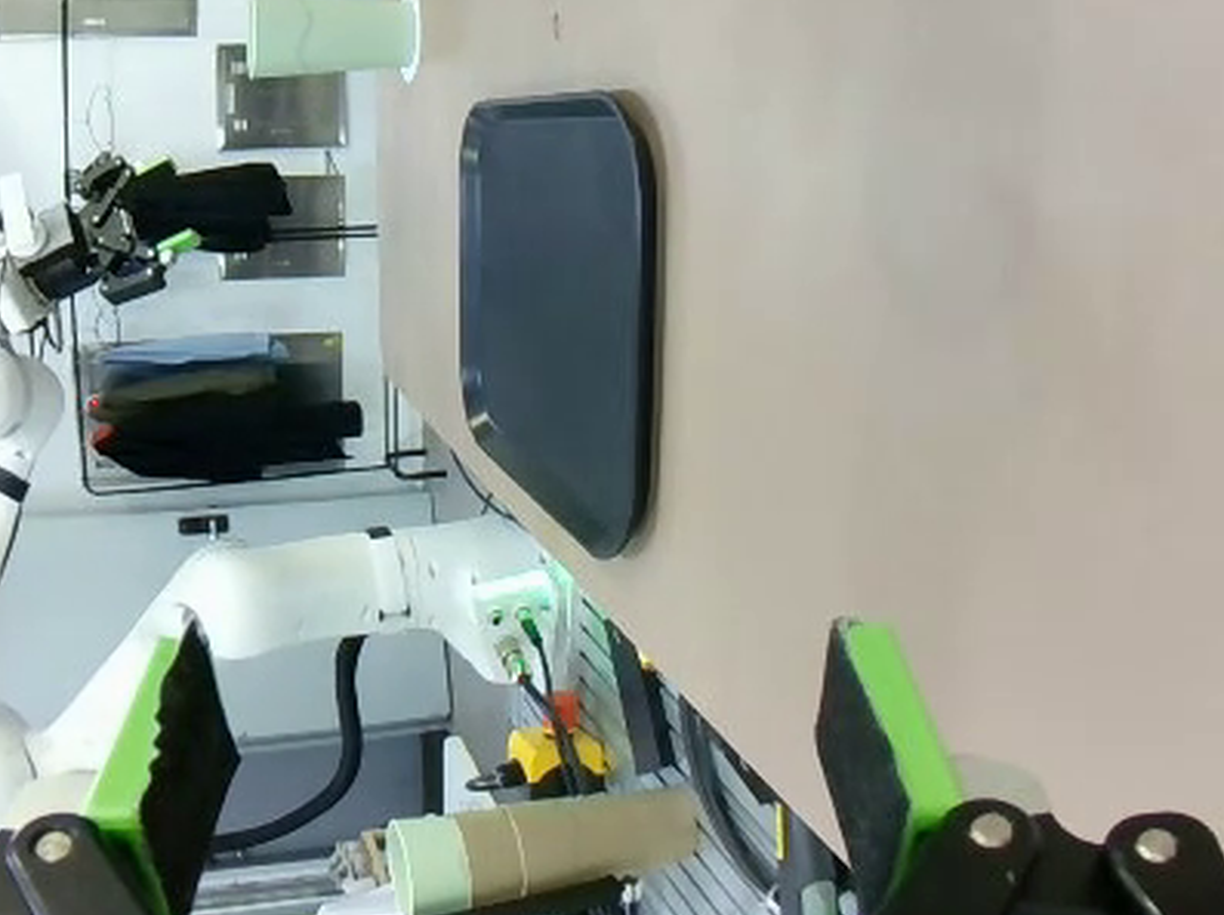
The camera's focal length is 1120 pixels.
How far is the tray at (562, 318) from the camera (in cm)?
69.2
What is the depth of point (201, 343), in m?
4.396
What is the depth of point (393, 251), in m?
1.186
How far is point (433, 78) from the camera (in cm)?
98.6
